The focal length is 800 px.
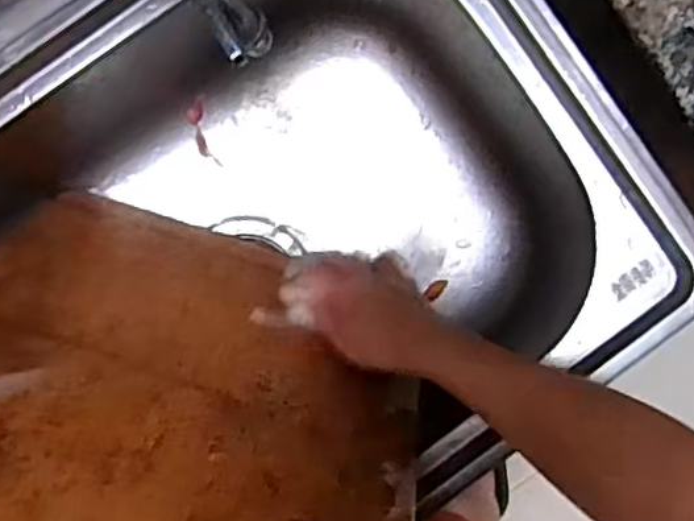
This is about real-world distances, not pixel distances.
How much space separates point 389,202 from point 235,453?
0.984 feet

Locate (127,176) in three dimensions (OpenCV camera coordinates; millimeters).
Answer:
(-173, -66, 646)

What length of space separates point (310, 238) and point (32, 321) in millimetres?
256

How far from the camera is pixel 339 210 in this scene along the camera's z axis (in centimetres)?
67.8

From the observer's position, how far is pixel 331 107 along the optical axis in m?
0.658

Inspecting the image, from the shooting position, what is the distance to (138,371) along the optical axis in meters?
0.469

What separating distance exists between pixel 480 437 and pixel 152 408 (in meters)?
0.194

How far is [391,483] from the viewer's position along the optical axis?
44.2cm

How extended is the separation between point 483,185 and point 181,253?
0.243 meters

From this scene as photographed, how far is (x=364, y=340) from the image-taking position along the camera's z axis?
1.631ft

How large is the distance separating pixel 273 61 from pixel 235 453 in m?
0.339

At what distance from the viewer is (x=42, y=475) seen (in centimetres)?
38.3

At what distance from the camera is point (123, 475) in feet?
1.305

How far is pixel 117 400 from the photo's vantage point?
0.442 metres

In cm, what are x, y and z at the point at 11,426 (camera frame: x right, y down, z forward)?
(-16.5, 8.3, 40.3)

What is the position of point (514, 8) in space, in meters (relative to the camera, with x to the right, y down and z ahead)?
(0.101, -0.151, 0.477)

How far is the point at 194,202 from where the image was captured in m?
0.667

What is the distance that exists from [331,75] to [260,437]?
323 mm
